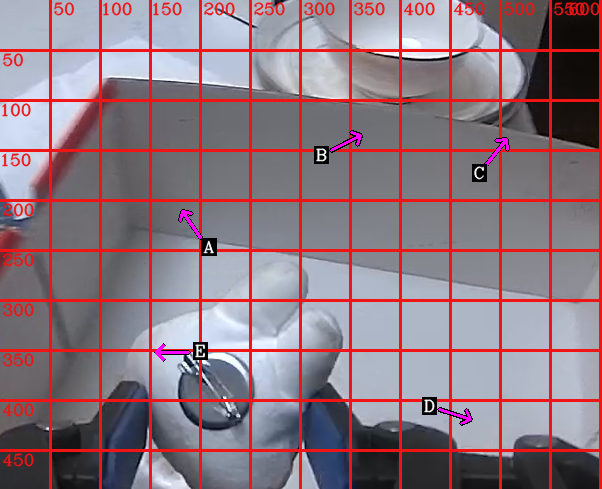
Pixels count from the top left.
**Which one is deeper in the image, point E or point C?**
point C

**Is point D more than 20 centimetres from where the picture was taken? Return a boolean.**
true

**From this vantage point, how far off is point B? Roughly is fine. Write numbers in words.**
thirty-two centimetres

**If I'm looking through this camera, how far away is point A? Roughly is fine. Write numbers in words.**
thirty-eight centimetres

